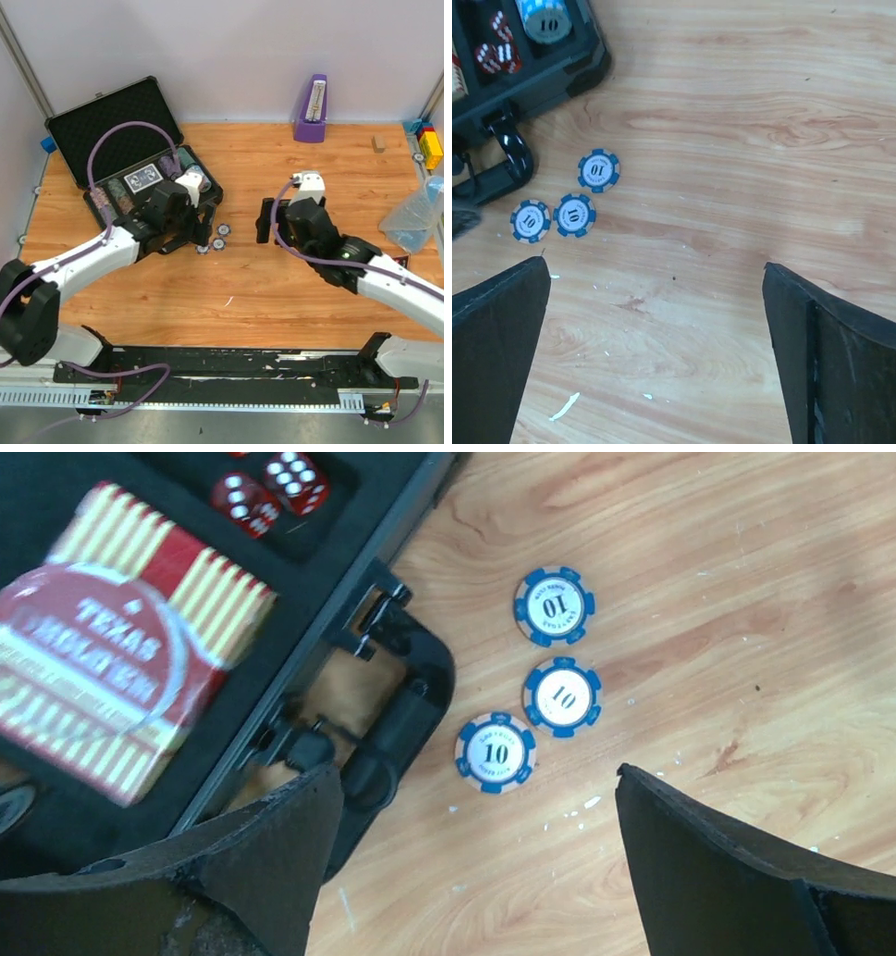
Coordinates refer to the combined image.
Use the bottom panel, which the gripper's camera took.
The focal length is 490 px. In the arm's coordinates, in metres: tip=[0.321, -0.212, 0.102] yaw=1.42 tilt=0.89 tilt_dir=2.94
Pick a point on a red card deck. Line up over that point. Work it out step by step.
Red card deck: at (117, 678)
Spot straight below the gripper: (465, 751)
Gap right in the picture ~ -0.119 m
Gap up in the picture ~ 0.027 m
Picture right, in the arm's axes = (cos(yaw), sin(yaw)) = (cos(1.42), sin(1.42)) = (0.150, 0.989)
Picture up, in the arm's axes = (-sin(yaw), cos(yaw)) = (-0.989, 0.150)
Move = gap right * picture right + gap up * picture up = -0.119 * (0.150, 0.989) + 0.027 * (-0.989, 0.150) = (-0.045, -0.114) m
New position = tip + move = (0.321, -0.212) + (-0.045, -0.114) = (0.276, -0.326) m
Distance to move = sqrt((-0.045)**2 + (-0.114)**2) = 0.123 m
Already lined up (within 0.02 m)? 0.123 >= 0.02, so no
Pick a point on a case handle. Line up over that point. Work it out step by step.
Case handle: at (396, 734)
Spot straight below the gripper: (465, 751)
Gap right in the picture ~ -0.031 m
Gap up in the picture ~ 0.008 m
Picture right, in the arm's axes = (cos(yaw), sin(yaw)) = (cos(1.42), sin(1.42)) = (0.150, 0.989)
Picture up, in the arm's axes = (-sin(yaw), cos(yaw)) = (-0.989, 0.150)
Move = gap right * picture right + gap up * picture up = -0.031 * (0.150, 0.989) + 0.008 * (-0.989, 0.150) = (-0.013, -0.029) m
New position = tip + move = (0.321, -0.212) + (-0.013, -0.029) = (0.308, -0.241) m
Distance to move = sqrt((-0.013)**2 + (-0.029)**2) = 0.032 m
Already lined up (within 0.02 m)? 0.032 >= 0.02, so no
